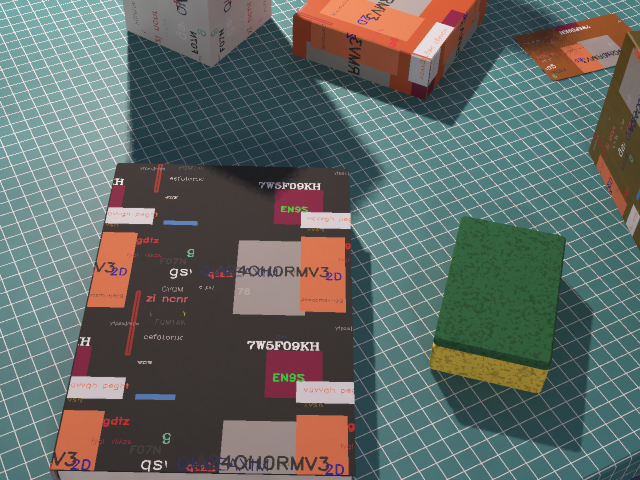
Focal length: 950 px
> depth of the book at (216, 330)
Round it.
About 45 centimetres.
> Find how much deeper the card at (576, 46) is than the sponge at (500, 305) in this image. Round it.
Depth difference is 19 centimetres.
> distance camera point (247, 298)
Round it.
Roughly 47 centimetres from the viewpoint.
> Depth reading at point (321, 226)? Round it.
It's roughly 50 centimetres from the lens.
